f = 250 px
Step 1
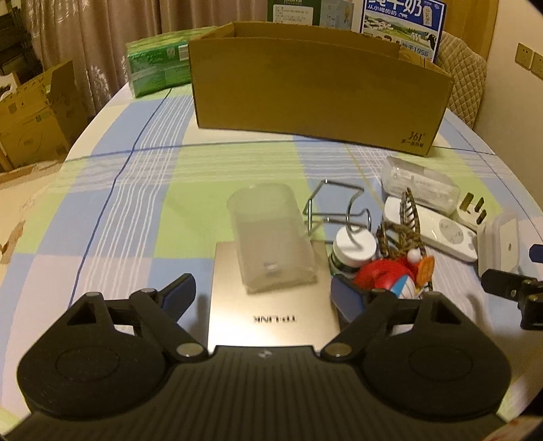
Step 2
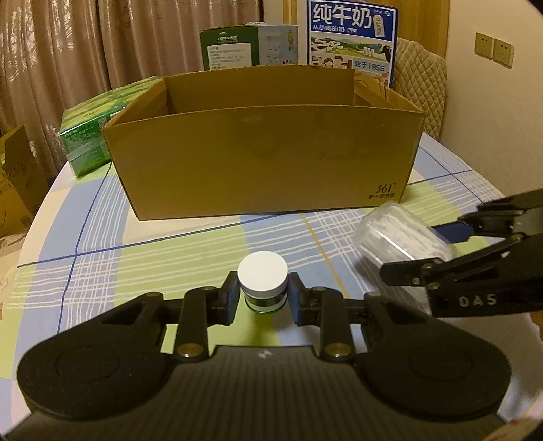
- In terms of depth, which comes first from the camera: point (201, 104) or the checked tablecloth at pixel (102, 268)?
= checked tablecloth at pixel (102, 268)
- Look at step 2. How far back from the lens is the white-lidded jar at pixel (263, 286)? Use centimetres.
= 13.7
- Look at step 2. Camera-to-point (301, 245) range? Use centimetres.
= 26.0
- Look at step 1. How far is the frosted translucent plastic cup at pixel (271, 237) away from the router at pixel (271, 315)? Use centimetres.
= 5.2
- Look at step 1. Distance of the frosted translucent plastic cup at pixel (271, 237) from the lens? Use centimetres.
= 17.3
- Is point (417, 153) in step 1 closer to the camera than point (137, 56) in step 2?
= yes
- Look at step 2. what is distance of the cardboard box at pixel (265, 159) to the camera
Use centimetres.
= 24.2
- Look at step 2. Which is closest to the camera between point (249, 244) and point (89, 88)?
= point (249, 244)
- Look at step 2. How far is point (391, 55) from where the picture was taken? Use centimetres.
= 46.7
